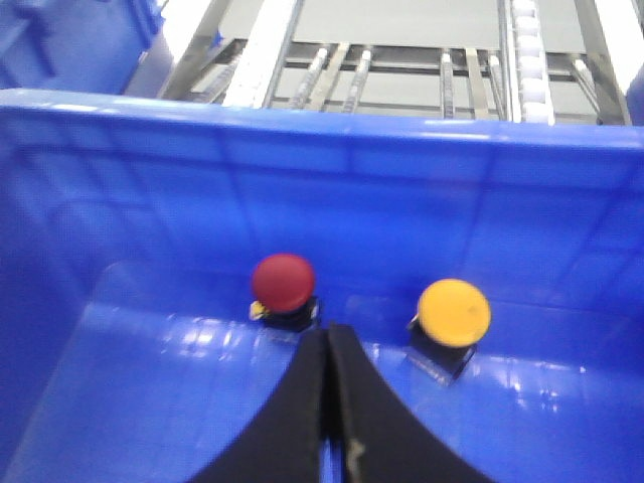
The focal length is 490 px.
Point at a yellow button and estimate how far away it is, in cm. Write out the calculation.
Pixel: (455, 314)
Edges: (419, 312), (490, 312)
Size in the image = 490 - 419 = 71 px
Physical size ~ 3.7 cm
Depth = focal length * physical size / size in the image = 490 * 3.7 / 71 = 25.5 cm
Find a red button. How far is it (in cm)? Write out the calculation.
Pixel: (283, 282)
Edges: (252, 283), (314, 283)
Size in the image = 314 - 252 = 62 px
Physical size ~ 3.6 cm
Depth = focal length * physical size / size in the image = 490 * 3.6 / 62 = 28.5 cm
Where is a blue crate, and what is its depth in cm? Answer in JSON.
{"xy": [58, 44], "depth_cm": 39.3}
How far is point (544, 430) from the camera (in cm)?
29.4
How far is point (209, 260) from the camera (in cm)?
35.4
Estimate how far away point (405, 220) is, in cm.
28.0
